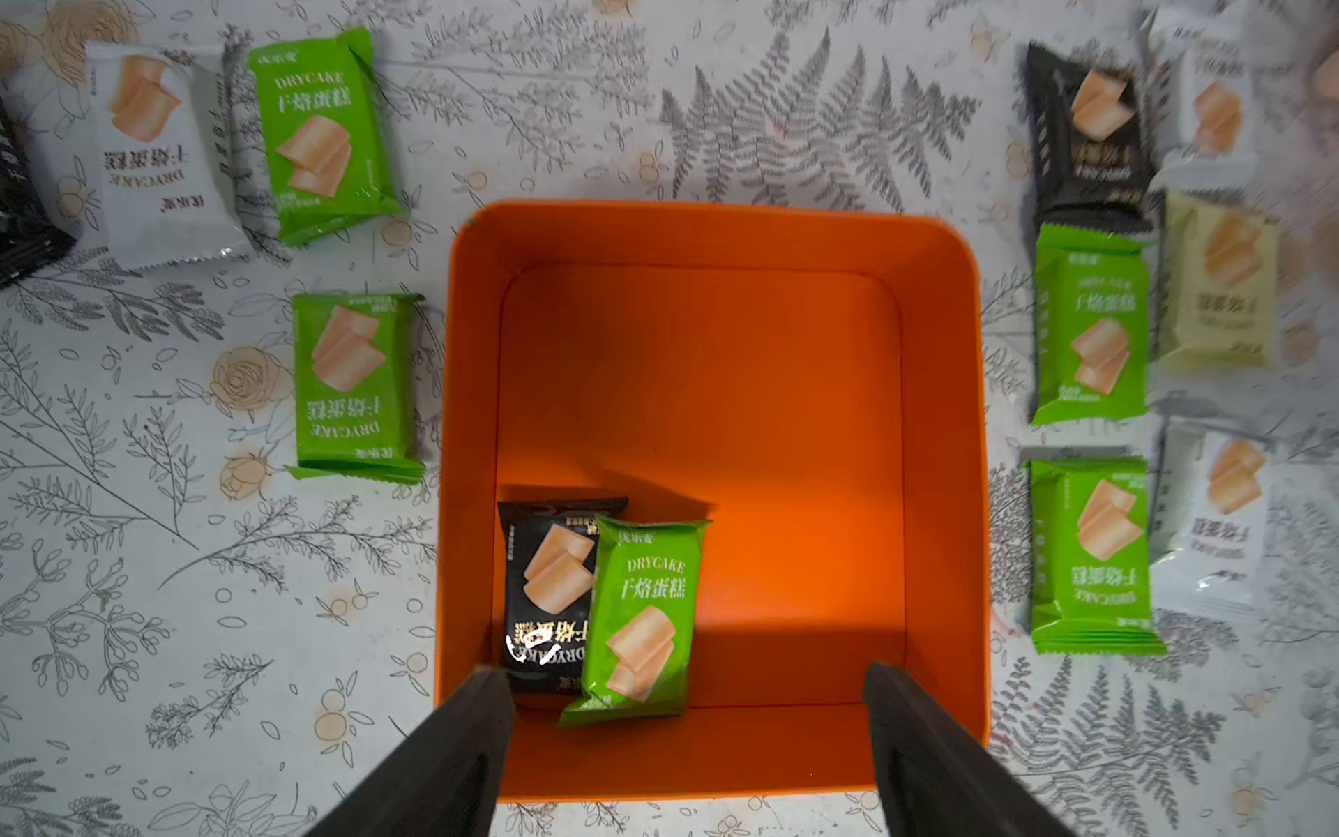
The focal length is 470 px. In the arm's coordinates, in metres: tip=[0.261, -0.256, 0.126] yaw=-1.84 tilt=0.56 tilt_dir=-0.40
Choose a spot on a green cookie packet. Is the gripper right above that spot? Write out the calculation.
Green cookie packet: at (648, 559)
Where the gripper would land: (658, 579)
Offset right in the picture ~ -0.004 m
Offset up in the picture ~ 0.007 m
Picture right, in the arm's axes = (cos(yaw), sin(yaw)) = (cos(-1.84), sin(-1.84)) = (-0.266, -0.964)
Picture up, in the arm's axes = (-sin(yaw), cos(yaw)) = (0.964, -0.266)
Move = offset right * picture right + offset up * picture up = -0.004 * (-0.266, -0.964) + 0.007 * (0.964, -0.266) = (0.008, 0.002) m
Goal = tip + move = (0.261, -0.256) + (0.008, 0.002) = (0.269, -0.254) m
Length of the move = sqrt(0.008**2 + 0.002**2) = 0.008 m
Lined up (within 0.02 m)? 0.008 < 0.02, so yes
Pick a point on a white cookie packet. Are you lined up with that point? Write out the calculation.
White cookie packet: at (160, 97)
Where the gripper would land: (658, 579)
Offset right in the picture ~ -0.207 m
Offset up in the picture ~ 0.185 m
Picture right, in the arm's axes = (cos(yaw), sin(yaw)) = (cos(-1.84), sin(-1.84)) = (-0.266, -0.964)
Picture up, in the arm's axes = (-sin(yaw), cos(yaw)) = (0.964, -0.266)
Move = offset right * picture right + offset up * picture up = -0.207 * (-0.266, -0.964) + 0.185 * (0.964, -0.266) = (0.233, 0.150) m
Goal = tip + move = (0.261, -0.256) + (0.233, 0.150) = (0.494, -0.106) m
Length of the move = sqrt(0.233**2 + 0.150**2) = 0.277 m
Lined up (within 0.02 m)? 0.277 >= 0.02, so no
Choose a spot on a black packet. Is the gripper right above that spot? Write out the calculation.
Black packet: at (546, 637)
Where the gripper would land: (658, 579)
Offset right in the picture ~ -0.045 m
Offset up in the picture ~ -0.024 m
Picture right, in the arm's axes = (cos(yaw), sin(yaw)) = (cos(-1.84), sin(-1.84)) = (-0.266, -0.964)
Picture up, in the arm's axes = (-sin(yaw), cos(yaw)) = (0.964, -0.266)
Move = offset right * picture right + offset up * picture up = -0.045 * (-0.266, -0.964) + (-0.024) * (0.964, -0.266) = (-0.011, 0.050) m
Goal = tip + move = (0.261, -0.256) + (-0.011, 0.050) = (0.250, -0.206) m
Length of the move = sqrt((-0.011)**2 + 0.050**2) = 0.051 m
Lined up (within 0.02 m)? 0.051 >= 0.02, so no
